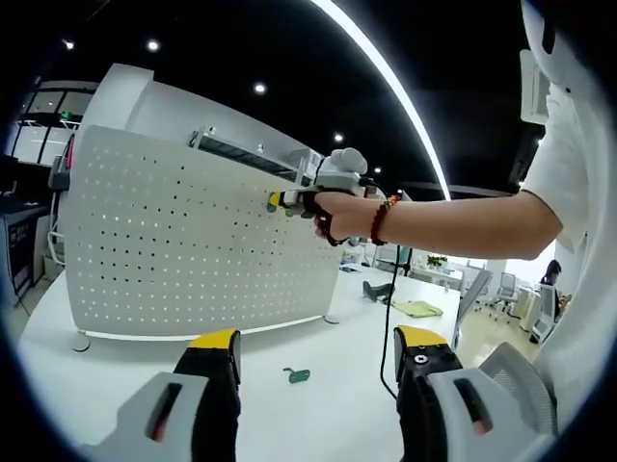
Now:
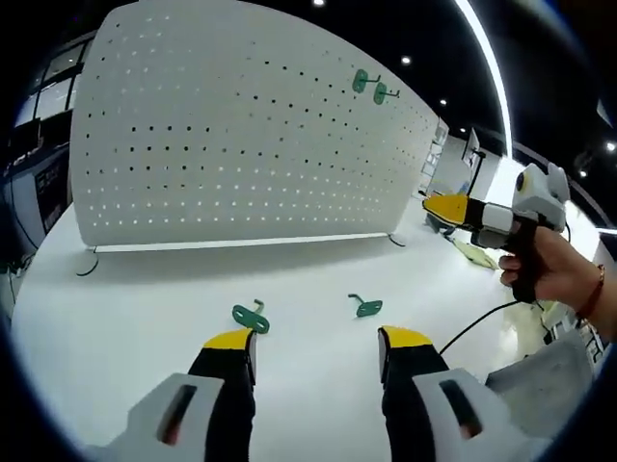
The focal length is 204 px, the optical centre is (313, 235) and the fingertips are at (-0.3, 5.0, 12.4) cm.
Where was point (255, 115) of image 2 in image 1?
[200, 230]
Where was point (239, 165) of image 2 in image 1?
[191, 268]
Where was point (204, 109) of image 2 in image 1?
[164, 224]
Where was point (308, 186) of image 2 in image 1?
[244, 281]
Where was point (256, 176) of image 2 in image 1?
[204, 276]
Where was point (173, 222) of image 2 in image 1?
[144, 316]
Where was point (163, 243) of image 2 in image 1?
[137, 335]
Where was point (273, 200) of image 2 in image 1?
[218, 294]
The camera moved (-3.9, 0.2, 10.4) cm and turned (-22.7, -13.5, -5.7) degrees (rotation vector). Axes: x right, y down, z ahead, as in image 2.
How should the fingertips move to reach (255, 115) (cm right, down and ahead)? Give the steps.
Match in image 1: (200, 230)
Lens distortion: too large to triangulate
Depth: about 22.3 cm
Right of the camera: about -7.4 cm
Down from the camera: about -15.6 cm
From the fingertips = (right, down, depth) - fingertips = (-7.4, -15.6, 22.3) - (-0.3, 5.0, 12.4) = (-7.1, -20.6, 9.9) cm
Is that point where the fingertips would close? no
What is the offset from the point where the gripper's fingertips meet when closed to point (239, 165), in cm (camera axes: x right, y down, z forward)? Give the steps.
Match in image 1: (191, 268)
Lens distortion: too large to triangulate
Depth: about 25.2 cm
Right of the camera: about -10.0 cm
Down from the camera: about -9.6 cm
From the fingertips = (right, down, depth) - fingertips = (-10.0, -9.6, 25.2) - (-0.3, 5.0, 12.4) = (-9.7, -14.6, 12.8) cm
Is that point where the fingertips would close? no
